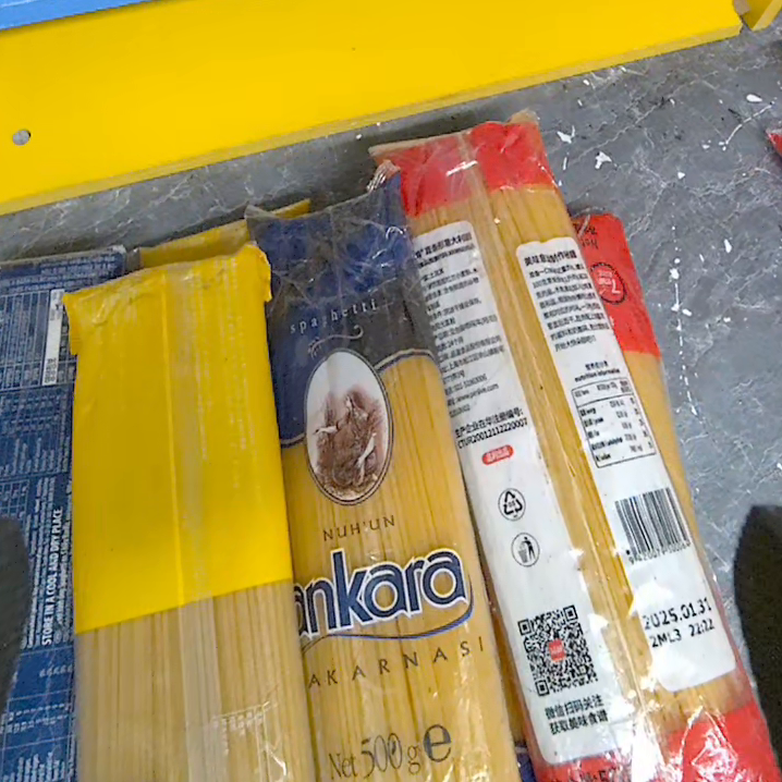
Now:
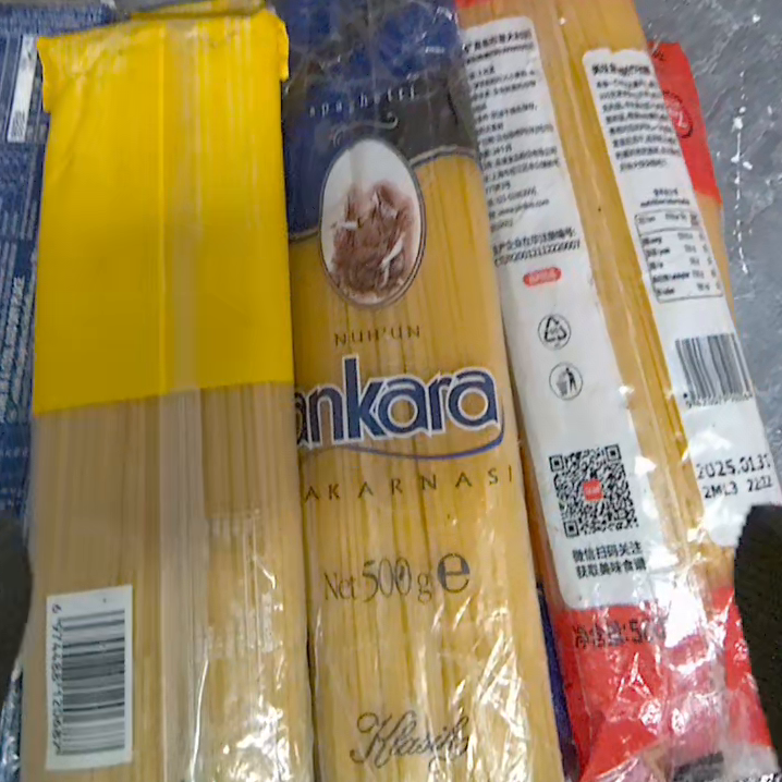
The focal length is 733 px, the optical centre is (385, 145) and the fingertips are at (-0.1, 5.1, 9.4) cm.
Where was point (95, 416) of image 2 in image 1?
[127, 630]
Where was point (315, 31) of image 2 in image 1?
[290, 256]
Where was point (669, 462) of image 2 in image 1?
[619, 616]
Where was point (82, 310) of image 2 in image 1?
[111, 535]
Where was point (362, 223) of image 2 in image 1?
[339, 427]
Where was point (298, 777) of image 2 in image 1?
out of view
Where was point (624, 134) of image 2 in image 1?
[557, 317]
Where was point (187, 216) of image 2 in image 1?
[193, 439]
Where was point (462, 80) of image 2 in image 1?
[415, 284]
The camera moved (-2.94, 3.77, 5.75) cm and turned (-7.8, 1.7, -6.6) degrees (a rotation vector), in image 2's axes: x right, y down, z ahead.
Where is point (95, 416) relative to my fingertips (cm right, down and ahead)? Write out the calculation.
In image 1: (127, 630)
Lens distortion: small, but non-square pixels can throw off triangulation
Depth by eye ≈ 22.1 cm
Right of the camera ≈ -8.8 cm
Down from the camera ≈ 7.7 cm
From the fingertips = (right, down, depth) − fingertips = (-8.8, 7.7, 22.1) − (-0.1, 5.1, 9.4) = (-8.7, 2.6, 12.7) cm
Would the fingertips close on that exact spot? no
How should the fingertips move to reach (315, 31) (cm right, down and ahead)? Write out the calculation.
In image 1: (290, 256)
Lens distortion: small, but non-square pixels can throw off triangulation
Depth by eye ≈ 28.7 cm
Right of the camera ≈ -2.7 cm
Down from the camera ≈ -4.2 cm
From the fingertips = (right, down, depth) − fingertips = (-2.7, -4.2, 28.7) − (-0.1, 5.1, 9.4) = (-2.6, -9.3, 19.3) cm
Would the fingertips close on that exact spot? no
